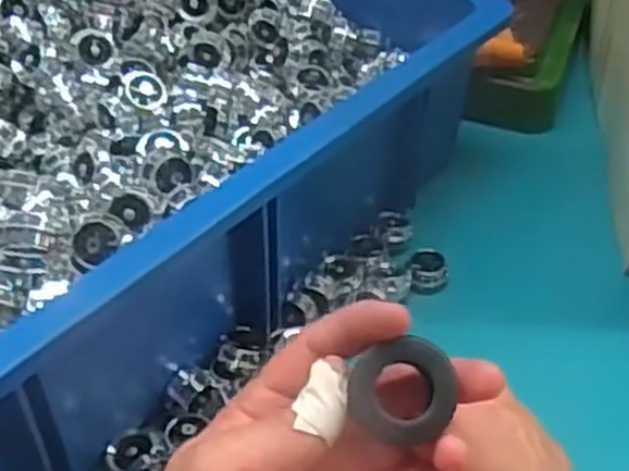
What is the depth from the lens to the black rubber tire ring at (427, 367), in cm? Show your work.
Opposite edges: (407, 334), (406, 447)
Physical size across the view ~ 3.9 cm
Apparent size = sqrt((407 - 406)**2 + (447 - 334)**2) = 113 px
Focal length ~ 860 px
Distance from the camera = focal length * physical size / apparent size = 860 * 3.9 / 113 = 29.7 cm
